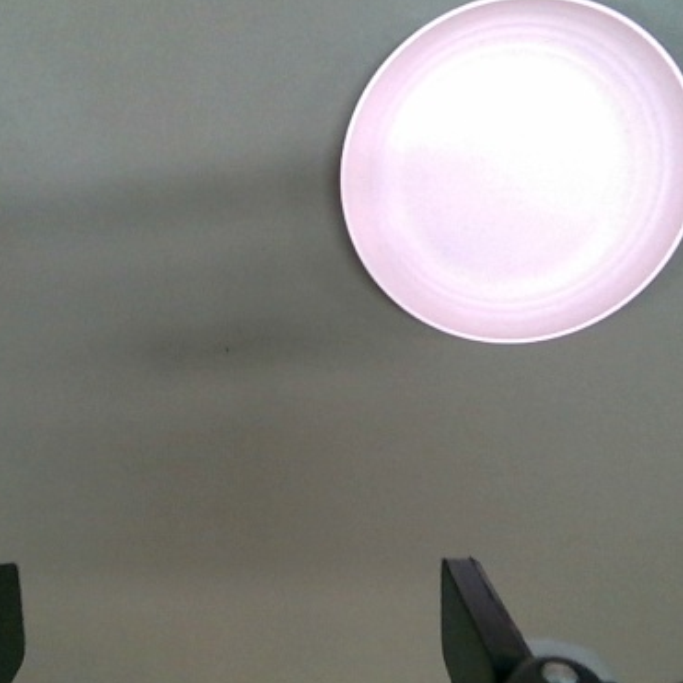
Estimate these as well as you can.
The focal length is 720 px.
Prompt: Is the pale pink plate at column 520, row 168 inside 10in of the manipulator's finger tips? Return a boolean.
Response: False

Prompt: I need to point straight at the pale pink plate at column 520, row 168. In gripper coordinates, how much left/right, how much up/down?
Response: Right 6.1in and up 4.5in

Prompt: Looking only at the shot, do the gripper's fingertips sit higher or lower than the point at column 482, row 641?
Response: Higher

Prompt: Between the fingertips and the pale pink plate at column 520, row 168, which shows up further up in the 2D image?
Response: The pale pink plate at column 520, row 168

